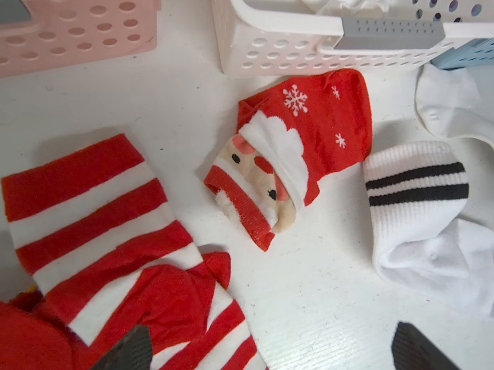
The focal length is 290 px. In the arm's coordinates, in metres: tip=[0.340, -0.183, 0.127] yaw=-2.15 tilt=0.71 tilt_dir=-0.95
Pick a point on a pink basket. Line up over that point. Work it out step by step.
Pink basket: pixel (70, 37)
Where the gripper would land: (228, 286)
Offset right in the picture: about -0.098 m
Offset up in the picture: about 0.138 m
Picture right, in the arm's axes = (cos(yaw), sin(yaw)) = (cos(-2.15), sin(-2.15)) = (-0.547, -0.837)
Picture up, in the arm's axes = (-sin(yaw), cos(yaw)) = (0.837, -0.547)
Move = offset right * picture right + offset up * picture up = -0.098 * (-0.547, -0.837) + 0.138 * (0.837, -0.547) = (0.169, 0.007) m
New position = tip + move = (0.340, -0.183) + (0.169, 0.007) = (0.509, -0.176) m
Length of the move = sqrt(0.169^2 + 0.007^2) = 0.169 m
Lined up already (within 0.02 m)? 0.169 >= 0.02, so no
